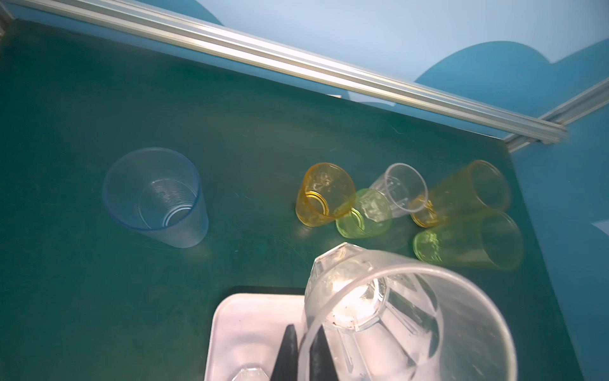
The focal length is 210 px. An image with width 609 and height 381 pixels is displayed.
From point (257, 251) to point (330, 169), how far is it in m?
0.167

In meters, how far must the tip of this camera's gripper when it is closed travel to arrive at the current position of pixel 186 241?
0.242

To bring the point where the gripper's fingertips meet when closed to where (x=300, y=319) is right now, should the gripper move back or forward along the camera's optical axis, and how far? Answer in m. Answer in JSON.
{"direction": "forward", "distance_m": 0.233}

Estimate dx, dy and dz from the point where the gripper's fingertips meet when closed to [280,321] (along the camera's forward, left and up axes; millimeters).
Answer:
(227, 29, -105)

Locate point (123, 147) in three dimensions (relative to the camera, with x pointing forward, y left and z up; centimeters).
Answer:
(33.3, 27.6, 9.2)

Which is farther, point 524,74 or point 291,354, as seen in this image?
point 524,74

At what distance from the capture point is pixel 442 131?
55.9cm

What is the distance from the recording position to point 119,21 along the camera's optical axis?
0.315 metres

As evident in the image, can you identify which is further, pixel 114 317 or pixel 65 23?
pixel 65 23

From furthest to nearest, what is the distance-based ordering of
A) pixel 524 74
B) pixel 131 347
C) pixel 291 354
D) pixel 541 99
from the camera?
pixel 541 99 → pixel 524 74 → pixel 131 347 → pixel 291 354

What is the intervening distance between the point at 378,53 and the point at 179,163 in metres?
0.423

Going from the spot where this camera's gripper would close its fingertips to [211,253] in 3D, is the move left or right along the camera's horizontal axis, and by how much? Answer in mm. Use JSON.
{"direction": "left", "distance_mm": 135}

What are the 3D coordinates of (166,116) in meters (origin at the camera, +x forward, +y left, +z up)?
(0.367, 0.231, 0.151)

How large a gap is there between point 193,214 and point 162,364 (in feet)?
0.652

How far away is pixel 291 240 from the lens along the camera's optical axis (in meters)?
0.364

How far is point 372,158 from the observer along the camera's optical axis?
0.466 meters

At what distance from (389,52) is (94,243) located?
22.84 inches

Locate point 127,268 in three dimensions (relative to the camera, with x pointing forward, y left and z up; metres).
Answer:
(0.290, 0.235, -0.074)

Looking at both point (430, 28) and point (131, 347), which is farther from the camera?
point (430, 28)

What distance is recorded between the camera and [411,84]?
1.467 ft

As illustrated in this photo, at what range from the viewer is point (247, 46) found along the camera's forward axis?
364 millimetres

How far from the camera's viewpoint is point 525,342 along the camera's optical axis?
17.23 inches

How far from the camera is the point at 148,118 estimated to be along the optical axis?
357 mm

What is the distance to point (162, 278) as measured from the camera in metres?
0.298

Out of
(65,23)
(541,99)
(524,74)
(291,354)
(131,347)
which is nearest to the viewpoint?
(291,354)

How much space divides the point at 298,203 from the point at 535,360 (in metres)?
0.571

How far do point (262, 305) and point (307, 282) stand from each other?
3.04 inches
